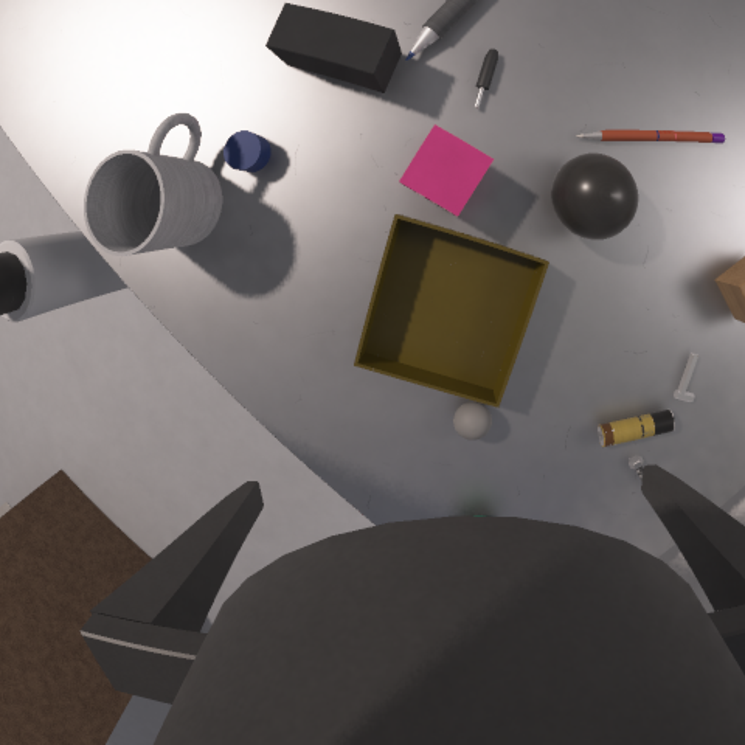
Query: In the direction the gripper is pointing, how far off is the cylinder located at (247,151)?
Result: The cylinder located at (247,151) lies ahead of the gripper tips, along the gripper axis, by 27.3 cm.
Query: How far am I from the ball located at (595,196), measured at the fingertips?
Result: The ball located at (595,196) lies roughly 26.5 cm from the fingertips.
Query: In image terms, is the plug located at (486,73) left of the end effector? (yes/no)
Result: No.
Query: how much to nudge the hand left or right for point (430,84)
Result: With respect to the gripper tips, the lateral displacement of point (430,84) is 1.1 cm to the left.
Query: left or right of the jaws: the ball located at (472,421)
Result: In the photo, the ball located at (472,421) is found to the right of the gripper.
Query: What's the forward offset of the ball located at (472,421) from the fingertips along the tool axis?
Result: For the fingertips to be even with the ball located at (472,421), the arm must advance 26.6 cm.
